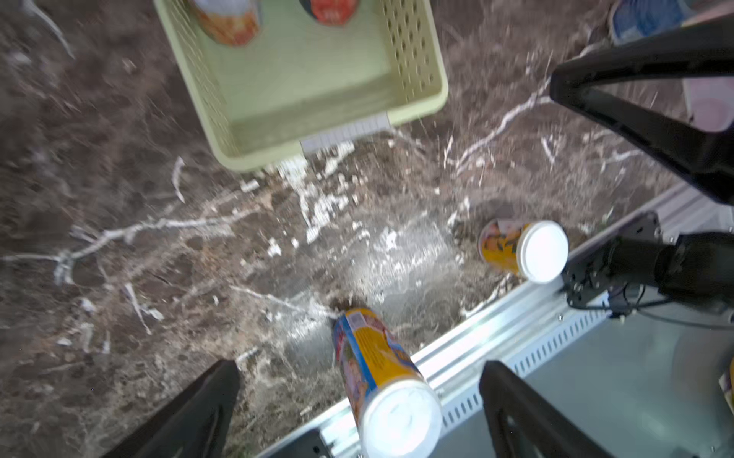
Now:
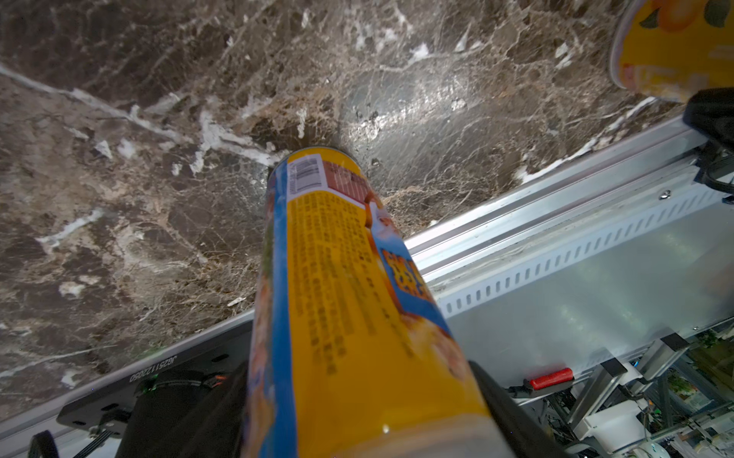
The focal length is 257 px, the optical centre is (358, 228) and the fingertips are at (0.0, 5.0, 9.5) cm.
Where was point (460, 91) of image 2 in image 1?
[418, 278]
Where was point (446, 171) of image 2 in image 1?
[421, 314]
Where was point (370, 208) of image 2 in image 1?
[385, 332]
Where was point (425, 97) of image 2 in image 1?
[403, 282]
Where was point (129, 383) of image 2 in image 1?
out of view
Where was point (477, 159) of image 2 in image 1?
[436, 306]
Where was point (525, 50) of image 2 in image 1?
[441, 259]
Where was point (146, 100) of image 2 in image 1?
[291, 295]
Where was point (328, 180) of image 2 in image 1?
[366, 322]
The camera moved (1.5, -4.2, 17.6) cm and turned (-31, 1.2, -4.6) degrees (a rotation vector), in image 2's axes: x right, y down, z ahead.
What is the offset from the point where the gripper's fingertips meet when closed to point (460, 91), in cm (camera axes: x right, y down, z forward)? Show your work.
Same point in image 1: (418, 278)
Lens distortion: small, but non-square pixels can throw off triangulation
Depth by eye ≈ 14.9 cm
Right of the camera ≈ 5.9 cm
Down from the camera ≈ -7.5 cm
Offset = (right, down, depth) − fingertips = (5.9, -7.5, 14.9) − (0.0, 5.0, 9.5) = (5.9, -12.5, 5.4) cm
If I closed now, would that point be between the fingertips? no
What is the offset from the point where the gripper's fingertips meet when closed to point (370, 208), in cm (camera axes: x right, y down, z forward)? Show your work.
Same point in image 1: (385, 332)
Lens distortion: small, but non-square pixels can throw off triangulation
Depth by eye ≈ 11.2 cm
Right of the camera = (x − centre x) × depth ÷ focal length = (370 − 358) × 11.2 ÷ 257 = 0.5 cm
Down from the camera = (y − centre y) × depth ÷ focal length = (208 − 228) × 11.2 ÷ 257 = -0.9 cm
Offset = (right, down, depth) − fingertips = (0.5, -0.9, 11.2) − (0.0, 5.0, 9.5) = (0.5, -5.9, 1.7) cm
If I closed now, would that point be between the fingertips? no
